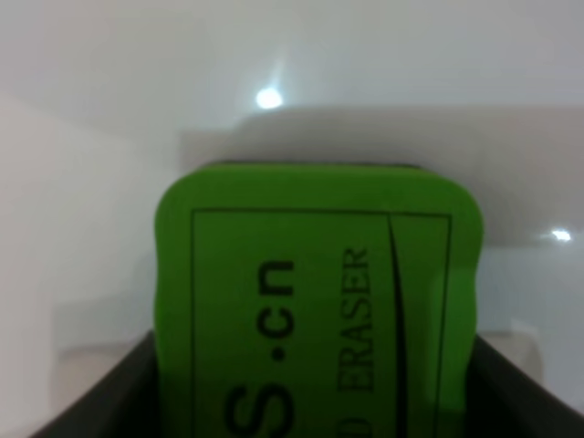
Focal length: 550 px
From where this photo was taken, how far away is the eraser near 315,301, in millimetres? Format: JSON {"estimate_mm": 96}
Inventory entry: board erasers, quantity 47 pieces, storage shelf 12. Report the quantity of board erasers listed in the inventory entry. The entry lists 47 pieces.
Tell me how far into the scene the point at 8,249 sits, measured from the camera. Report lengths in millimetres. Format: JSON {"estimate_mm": 116}
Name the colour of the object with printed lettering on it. Green
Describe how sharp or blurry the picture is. Somewhat blurry
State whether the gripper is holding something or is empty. Holding something
